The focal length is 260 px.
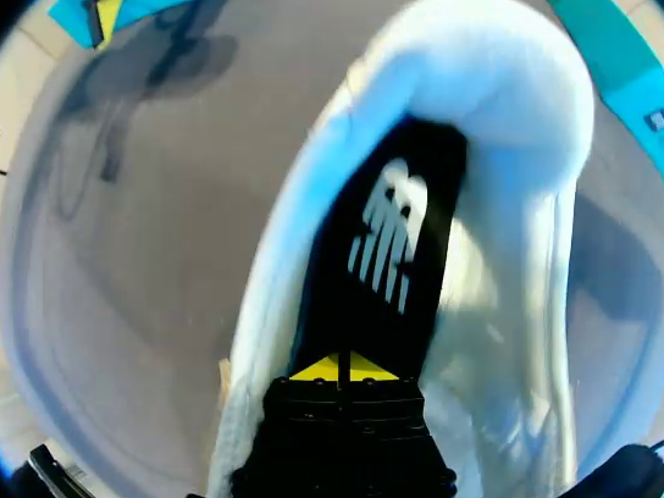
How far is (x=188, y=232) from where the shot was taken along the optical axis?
137mm

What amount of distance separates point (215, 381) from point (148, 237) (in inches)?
3.98

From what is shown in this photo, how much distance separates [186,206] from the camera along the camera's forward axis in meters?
0.14

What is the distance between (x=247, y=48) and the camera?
0.14m

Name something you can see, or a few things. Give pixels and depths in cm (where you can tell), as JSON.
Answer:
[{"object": "black insole", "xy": [389, 238]}, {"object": "shoe", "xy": [512, 202], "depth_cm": 13.6}]

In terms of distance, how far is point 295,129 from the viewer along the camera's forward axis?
14.0cm

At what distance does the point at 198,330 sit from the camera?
0.13 metres

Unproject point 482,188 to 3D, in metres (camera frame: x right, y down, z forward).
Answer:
(0.093, -0.038, 0.137)

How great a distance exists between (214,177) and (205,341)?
97 millimetres

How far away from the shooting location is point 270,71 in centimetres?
14.2

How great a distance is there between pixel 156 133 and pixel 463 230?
0.22m

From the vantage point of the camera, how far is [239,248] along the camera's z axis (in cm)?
13.6

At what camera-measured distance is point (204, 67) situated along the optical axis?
5.64 inches

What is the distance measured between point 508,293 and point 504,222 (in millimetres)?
45

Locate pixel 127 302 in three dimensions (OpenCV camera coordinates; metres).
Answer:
(-0.144, 0.035, 0.135)
